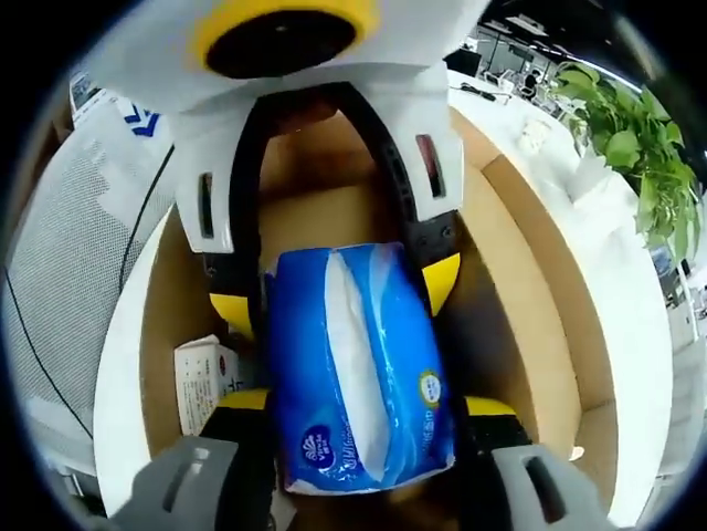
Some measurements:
Length of the straight line joining point (x=176, y=183) and point (x=389, y=435)? (Unit: cm) Use a full sentence.
As the crow flies, point (x=176, y=183) to point (x=389, y=435) is 12.4 centimetres.

Looking at this photo, what's the depth of point (x=394, y=252)? (Unit: cm) Use a full sentence.
The estimated depth of point (x=394, y=252) from the camera is 12.3 centimetres.

Please tell me the depth of point (x=389, y=435) as seen from the camera. (Unit: cm) Use a full sentence.
From the viewpoint of this photo, point (x=389, y=435) is 7.2 centimetres away.

Given 90 centimetres, is point (x=492, y=110) nearer the camera than that?
Yes

depth check: point (x=287, y=246) vs point (x=487, y=334), which is farther
Use a full sentence.
Between point (x=287, y=246) and point (x=487, y=334), the object deeper in the scene is point (x=287, y=246).

Could you figure out which of point (x=176, y=183) and point (x=282, y=402) is farther away? Use a full sentence.
Of point (x=176, y=183) and point (x=282, y=402), the camera is farther from point (x=282, y=402).

Kindly provide the distance between point (x=492, y=110) and point (x=487, y=334). (Unit: cm) Use a full sentence.
The real-world distance between point (x=492, y=110) and point (x=487, y=334) is approximately 72.8 centimetres.

